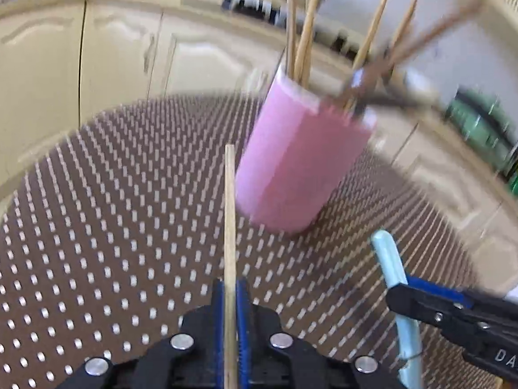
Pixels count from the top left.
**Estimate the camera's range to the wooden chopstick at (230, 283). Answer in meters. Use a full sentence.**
The wooden chopstick at (230, 283) has a depth from the camera of 0.121 m.

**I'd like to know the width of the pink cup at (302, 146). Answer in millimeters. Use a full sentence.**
Side to side, the width of the pink cup at (302, 146) is about 70 mm.

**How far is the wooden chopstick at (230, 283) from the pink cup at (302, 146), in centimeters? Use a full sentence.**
The distance of the wooden chopstick at (230, 283) from the pink cup at (302, 146) is about 9.0 cm.

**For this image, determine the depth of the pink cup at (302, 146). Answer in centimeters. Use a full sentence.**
The pink cup at (302, 146) sits 15.4 cm from the camera.

